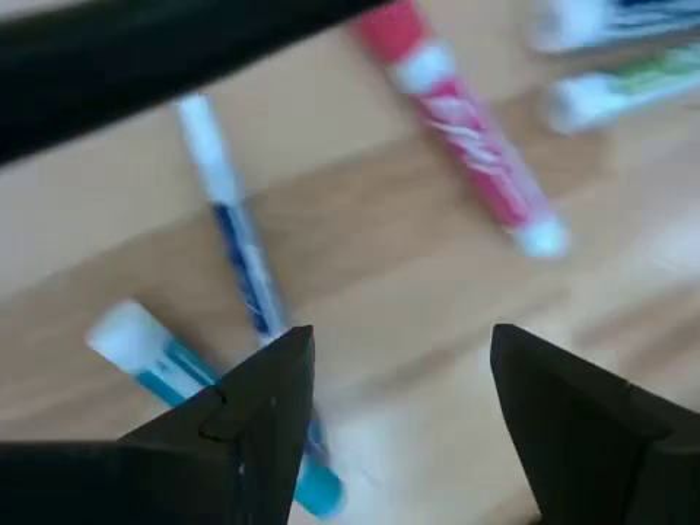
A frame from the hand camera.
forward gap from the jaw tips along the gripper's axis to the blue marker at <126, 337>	3 cm
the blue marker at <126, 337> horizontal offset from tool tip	left by 8 cm
